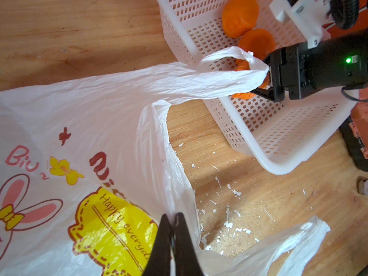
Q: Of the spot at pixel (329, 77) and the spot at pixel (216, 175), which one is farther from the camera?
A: the spot at pixel (216, 175)
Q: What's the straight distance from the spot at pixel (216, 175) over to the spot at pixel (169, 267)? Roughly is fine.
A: about 10 inches
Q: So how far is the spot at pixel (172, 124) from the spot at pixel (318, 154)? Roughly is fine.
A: about 14 inches
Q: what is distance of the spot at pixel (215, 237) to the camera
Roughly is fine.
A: about 11 inches
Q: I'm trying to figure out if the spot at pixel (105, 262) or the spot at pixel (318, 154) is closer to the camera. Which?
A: the spot at pixel (105, 262)
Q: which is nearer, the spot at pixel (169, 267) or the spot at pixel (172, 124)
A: the spot at pixel (169, 267)
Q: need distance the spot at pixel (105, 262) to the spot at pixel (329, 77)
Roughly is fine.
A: about 14 inches
